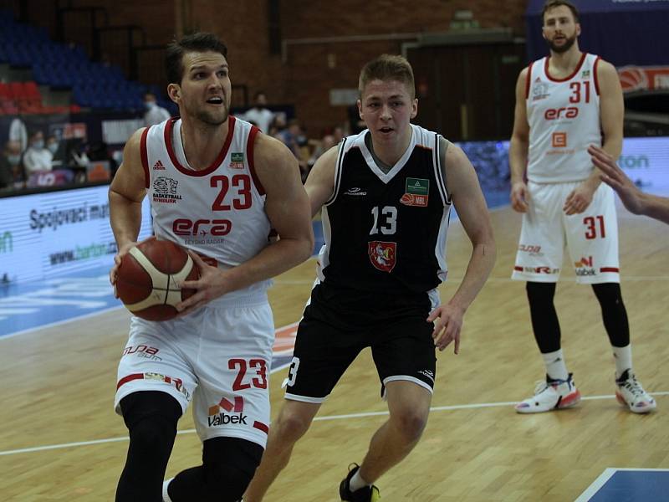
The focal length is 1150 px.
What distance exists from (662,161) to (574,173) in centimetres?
1283

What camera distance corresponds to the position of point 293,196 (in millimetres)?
3625

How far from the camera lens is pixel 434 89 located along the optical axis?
25.0 m

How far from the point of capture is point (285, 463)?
4.18 meters

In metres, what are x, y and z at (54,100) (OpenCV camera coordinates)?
(-4.50, -2.42, 18.45)

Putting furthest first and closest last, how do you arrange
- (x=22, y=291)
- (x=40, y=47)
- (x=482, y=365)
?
(x=40, y=47), (x=22, y=291), (x=482, y=365)

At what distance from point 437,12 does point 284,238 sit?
21861 mm

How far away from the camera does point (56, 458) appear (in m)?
5.40

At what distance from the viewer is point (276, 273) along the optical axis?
3.63m

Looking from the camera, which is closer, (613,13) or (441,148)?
(441,148)

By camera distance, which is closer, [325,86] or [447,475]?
[447,475]

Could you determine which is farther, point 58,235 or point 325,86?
point 325,86

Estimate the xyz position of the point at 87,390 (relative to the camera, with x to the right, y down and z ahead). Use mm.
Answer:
(-1481, 835, 6871)

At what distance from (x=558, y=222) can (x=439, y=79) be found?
1932 cm

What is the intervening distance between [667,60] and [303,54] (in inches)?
312

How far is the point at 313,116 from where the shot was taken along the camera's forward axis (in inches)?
1014

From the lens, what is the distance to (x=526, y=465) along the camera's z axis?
4.98 meters

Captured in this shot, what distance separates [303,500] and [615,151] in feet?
7.87

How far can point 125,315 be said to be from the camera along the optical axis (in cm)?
948

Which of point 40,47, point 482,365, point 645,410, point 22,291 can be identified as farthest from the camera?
point 40,47

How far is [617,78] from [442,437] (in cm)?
201

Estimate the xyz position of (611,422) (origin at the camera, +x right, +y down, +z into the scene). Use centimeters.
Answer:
(136, 84, 562)

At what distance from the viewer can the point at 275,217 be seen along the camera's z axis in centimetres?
366
